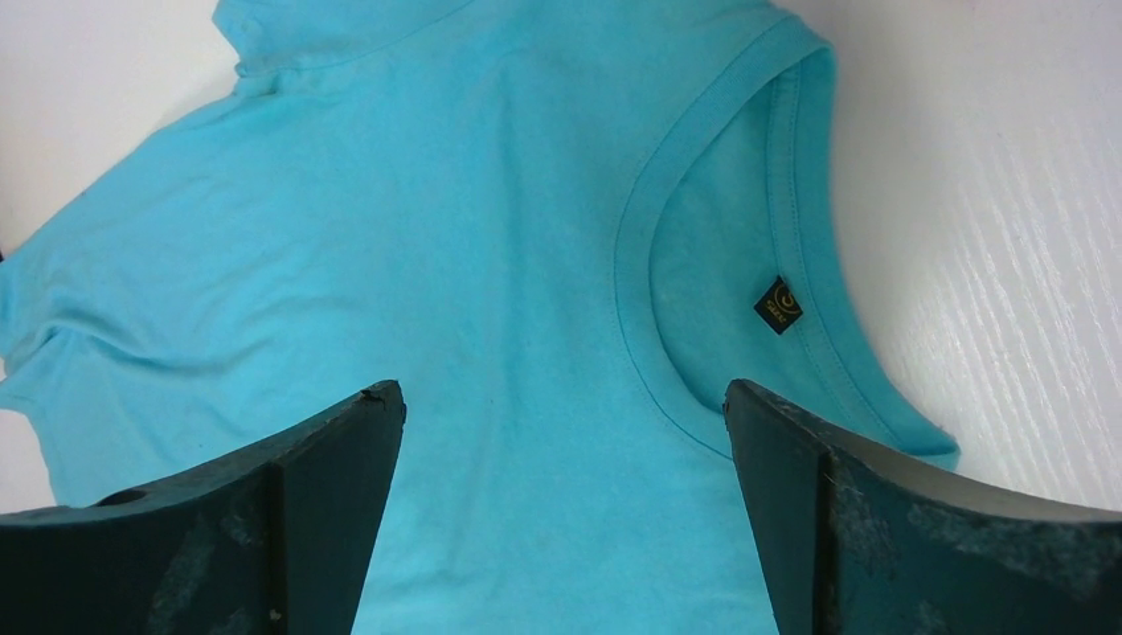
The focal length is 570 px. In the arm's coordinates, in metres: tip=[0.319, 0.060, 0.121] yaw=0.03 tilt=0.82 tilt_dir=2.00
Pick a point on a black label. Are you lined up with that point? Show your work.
Black label: pixel (777, 307)
Where the gripper would land, going straight down: (667, 332)
Gap right in the picture ~ 0.045 m
Gap up in the picture ~ 0.013 m
Picture right, in the arm's axes = (cos(yaw), sin(yaw)) = (cos(0.03), sin(0.03)) = (1.000, 0.030)
Picture up, in the arm's axes = (-sin(yaw), cos(yaw)) = (-0.030, 1.000)
Move = gap right * picture right + gap up * picture up = 0.045 * (1.000, 0.030) + 0.013 * (-0.030, 1.000) = (0.045, 0.014) m
New position = tip + move = (0.319, 0.060) + (0.045, 0.014) = (0.364, 0.074) m
Distance to move = sqrt(0.045**2 + 0.014**2) = 0.047 m
Lined up (within 0.02 m)? 0.047 >= 0.02, so no
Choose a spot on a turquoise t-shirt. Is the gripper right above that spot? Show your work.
Turquoise t-shirt: pixel (488, 204)
Where the gripper would land, going straight down: (667, 332)
Gap right in the picture ~ -0.088 m
Gap up in the picture ~ 0.059 m
Picture right, in the arm's axes = (cos(yaw), sin(yaw)) = (cos(0.03), sin(0.03)) = (1.000, 0.030)
Picture up, in the arm's axes = (-sin(yaw), cos(yaw)) = (-0.030, 1.000)
Move = gap right * picture right + gap up * picture up = -0.088 * (1.000, 0.030) + 0.059 * (-0.030, 1.000) = (-0.090, 0.056) m
New position = tip + move = (0.319, 0.060) + (-0.090, 0.056) = (0.229, 0.116) m
Distance to move = sqrt((-0.090)**2 + 0.056**2) = 0.106 m
Lined up (within 0.02 m)? 0.106 >= 0.02, so no
